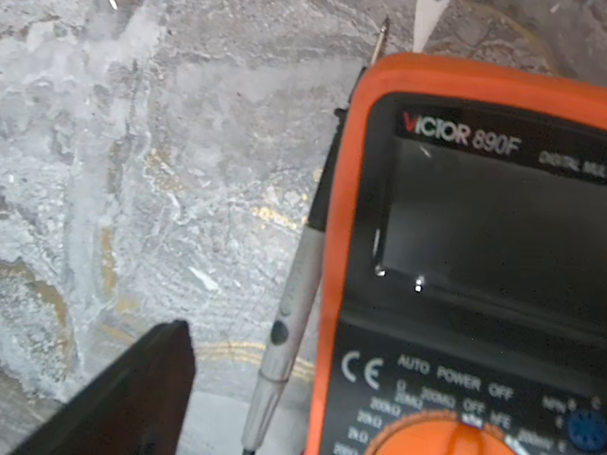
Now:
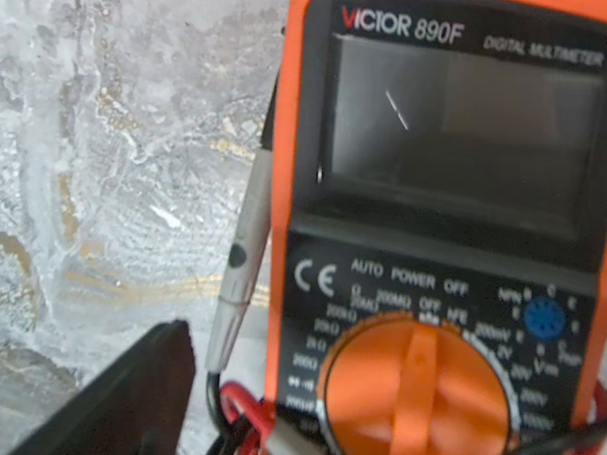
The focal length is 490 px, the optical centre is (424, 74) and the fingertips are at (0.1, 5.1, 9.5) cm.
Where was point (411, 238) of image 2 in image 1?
[459, 339]
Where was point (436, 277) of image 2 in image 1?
[481, 380]
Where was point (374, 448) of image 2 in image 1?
out of view
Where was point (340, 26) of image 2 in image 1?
[401, 130]
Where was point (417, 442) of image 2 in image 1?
out of view
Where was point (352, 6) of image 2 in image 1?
[414, 113]
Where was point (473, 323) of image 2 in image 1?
[516, 429]
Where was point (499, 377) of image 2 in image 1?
out of view
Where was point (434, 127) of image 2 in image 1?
[486, 233]
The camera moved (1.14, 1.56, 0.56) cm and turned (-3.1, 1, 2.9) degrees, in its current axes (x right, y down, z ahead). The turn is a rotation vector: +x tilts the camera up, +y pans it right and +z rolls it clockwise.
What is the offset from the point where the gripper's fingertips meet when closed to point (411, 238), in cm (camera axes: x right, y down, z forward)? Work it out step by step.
Same point in image 1: (459, 339)
Lens distortion: small, but non-square pixels can throw off triangulation
Depth by eye ≈ 10.7 cm
Right of the camera ≈ -0.3 cm
Down from the camera ≈ 3.3 cm
From the fingertips = (right, down, depth) - fingertips = (-0.3, 3.3, 10.7) - (0.1, 5.1, 9.5) = (-0.4, -1.8, 1.2) cm
Between the fingers? no
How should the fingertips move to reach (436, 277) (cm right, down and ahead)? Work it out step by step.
Same point in image 1: (481, 380)
Lens distortion: small, but non-square pixels can throw off triangulation
Depth by eye ≈ 10.7 cm
Right of the camera ≈ 0.3 cm
Down from the camera ≈ 4.2 cm
From the fingertips = (right, down, depth) - fingertips = (0.3, 4.2, 10.7) - (0.1, 5.1, 9.5) = (0.2, -0.9, 1.2) cm
Between the fingers? maybe
